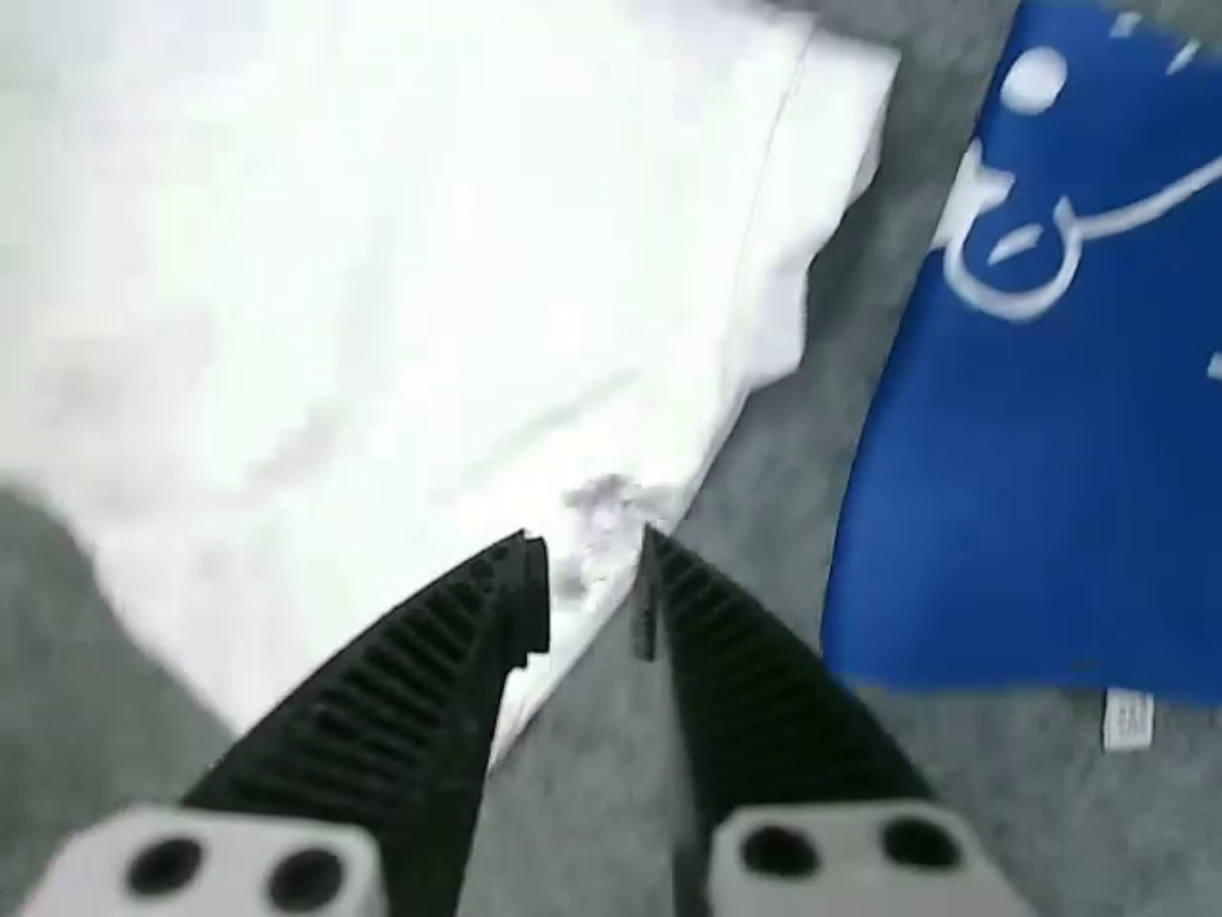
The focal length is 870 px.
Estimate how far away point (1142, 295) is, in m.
0.196
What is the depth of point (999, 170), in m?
0.190
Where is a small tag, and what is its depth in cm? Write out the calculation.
Position in the image: (1127, 707)
Endpoints: (1104, 719), (1154, 719)
Apparent size = 1154 − 1104 = 50 px
Physical size ≈ 1.3 cm
Distance from the camera = focal length × physical size ÷ apparent size = 870 × 1.3 ÷ 50 = 22.6 cm
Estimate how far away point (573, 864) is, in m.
0.257
